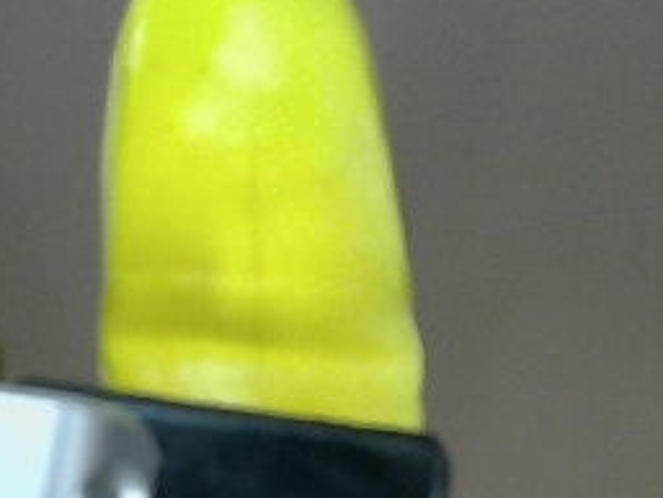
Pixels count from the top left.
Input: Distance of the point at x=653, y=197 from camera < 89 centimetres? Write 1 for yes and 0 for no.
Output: 1
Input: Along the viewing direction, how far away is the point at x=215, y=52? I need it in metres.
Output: 0.127 metres.
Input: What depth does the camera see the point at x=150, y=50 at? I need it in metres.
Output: About 0.130 metres from the camera.
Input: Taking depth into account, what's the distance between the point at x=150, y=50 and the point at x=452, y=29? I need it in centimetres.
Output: Straight line: 31.3 centimetres.
